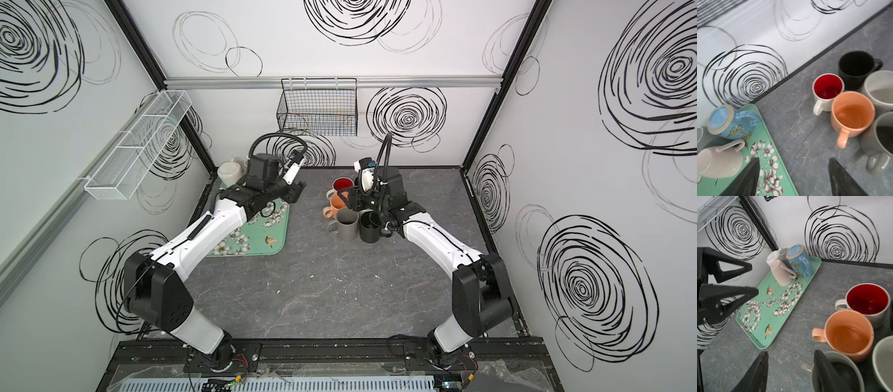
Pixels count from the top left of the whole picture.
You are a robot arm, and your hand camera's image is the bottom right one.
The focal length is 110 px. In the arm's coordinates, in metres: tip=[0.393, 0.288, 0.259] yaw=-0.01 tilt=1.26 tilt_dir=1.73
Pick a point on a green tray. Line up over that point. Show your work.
Green tray: at (761, 341)
Where the gripper would land: (839, 384)
Offset right in the picture ≈ -0.248 m
Offset up in the picture ≈ 0.136 m
Picture right, in the arm's axes = (cos(yaw), sin(yaw)) = (cos(-0.01), sin(-0.01)) = (1.000, -0.010)
Picture up, in the arm's axes = (-sin(yaw), cos(yaw)) = (0.010, 1.000)
Move = offset right × picture right + offset up × picture up = -0.248 × (1.000, -0.010) + 0.136 × (0.010, 1.000) = (-0.247, 0.138) m
New position = tip + move = (0.393, 0.288) + (-0.247, 0.138) = (0.146, 0.426) m
Distance to move = √((-0.247)² + 0.138²) = 0.283 m
Lined up already (within 0.02 m)? 0.283 ≥ 0.02, so no
